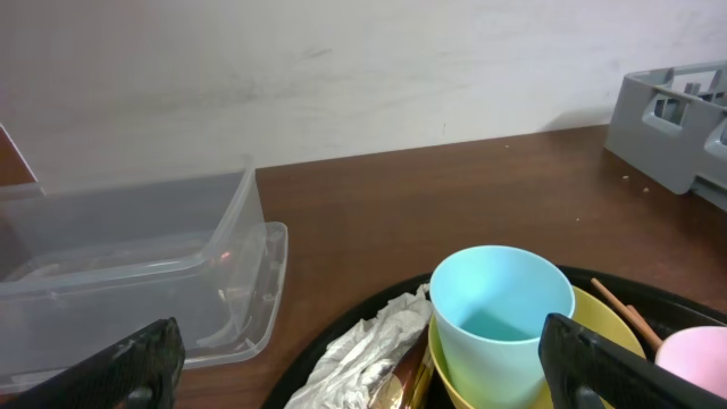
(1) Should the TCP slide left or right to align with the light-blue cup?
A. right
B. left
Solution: A
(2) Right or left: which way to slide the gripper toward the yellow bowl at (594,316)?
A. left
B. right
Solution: B
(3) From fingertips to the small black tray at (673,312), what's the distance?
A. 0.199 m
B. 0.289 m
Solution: B
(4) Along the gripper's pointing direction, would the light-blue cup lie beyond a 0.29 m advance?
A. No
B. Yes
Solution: A
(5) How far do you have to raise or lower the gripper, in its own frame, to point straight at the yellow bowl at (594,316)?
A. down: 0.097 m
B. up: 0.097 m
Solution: A
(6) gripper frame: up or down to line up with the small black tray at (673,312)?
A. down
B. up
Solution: A
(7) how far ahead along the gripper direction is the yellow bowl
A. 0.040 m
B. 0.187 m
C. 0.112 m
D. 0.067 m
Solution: C
